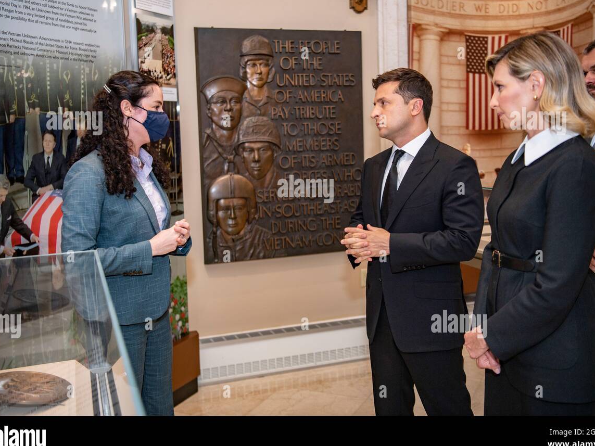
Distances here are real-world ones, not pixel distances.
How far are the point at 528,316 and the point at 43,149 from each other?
8.84 feet

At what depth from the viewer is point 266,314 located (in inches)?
191

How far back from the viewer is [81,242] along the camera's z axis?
217 centimetres

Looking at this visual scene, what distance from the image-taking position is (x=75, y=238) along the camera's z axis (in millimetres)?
2163

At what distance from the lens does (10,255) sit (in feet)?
9.67

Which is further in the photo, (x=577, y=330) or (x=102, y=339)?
(x=577, y=330)

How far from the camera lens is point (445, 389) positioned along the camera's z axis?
242cm

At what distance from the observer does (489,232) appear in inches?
192

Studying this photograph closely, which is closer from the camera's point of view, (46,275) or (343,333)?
(46,275)

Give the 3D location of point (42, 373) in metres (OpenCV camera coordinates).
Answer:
(-0.65, 0.38, 1.42)

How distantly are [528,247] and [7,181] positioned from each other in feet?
8.58

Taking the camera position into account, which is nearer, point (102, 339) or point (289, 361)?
point (102, 339)

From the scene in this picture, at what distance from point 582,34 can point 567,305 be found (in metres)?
4.43

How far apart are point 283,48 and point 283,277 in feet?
6.49

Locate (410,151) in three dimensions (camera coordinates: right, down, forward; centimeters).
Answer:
(53, -34, 256)

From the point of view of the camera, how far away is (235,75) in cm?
452

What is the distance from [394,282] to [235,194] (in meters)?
2.37

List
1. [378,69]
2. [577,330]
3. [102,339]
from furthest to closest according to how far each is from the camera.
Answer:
1. [378,69]
2. [577,330]
3. [102,339]

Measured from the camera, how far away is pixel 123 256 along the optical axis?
2210 millimetres

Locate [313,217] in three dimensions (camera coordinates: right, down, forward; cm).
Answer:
(14, -5, 487)

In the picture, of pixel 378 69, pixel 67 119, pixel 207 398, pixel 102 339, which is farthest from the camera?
pixel 378 69

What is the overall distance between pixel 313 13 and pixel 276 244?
6.65 ft

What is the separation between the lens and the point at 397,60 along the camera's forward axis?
4.86m
